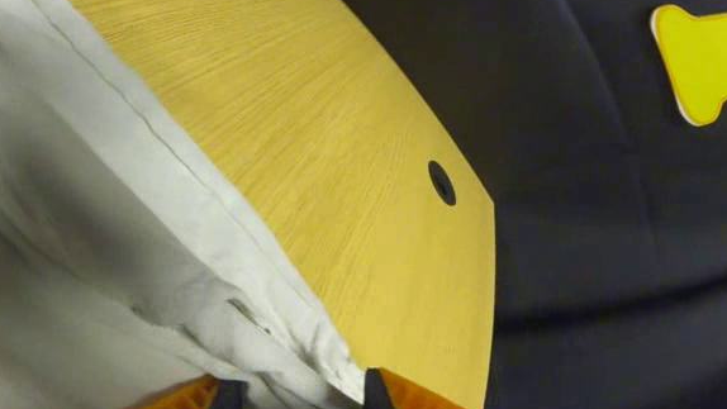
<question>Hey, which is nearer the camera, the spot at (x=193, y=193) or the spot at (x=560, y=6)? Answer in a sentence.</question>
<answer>That's the spot at (x=193, y=193).</answer>
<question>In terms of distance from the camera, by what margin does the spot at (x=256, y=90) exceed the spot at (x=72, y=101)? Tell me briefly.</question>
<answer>by 4.4in</answer>
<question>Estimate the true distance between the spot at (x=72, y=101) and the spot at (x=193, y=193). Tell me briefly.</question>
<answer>Roughly 2.6in.</answer>
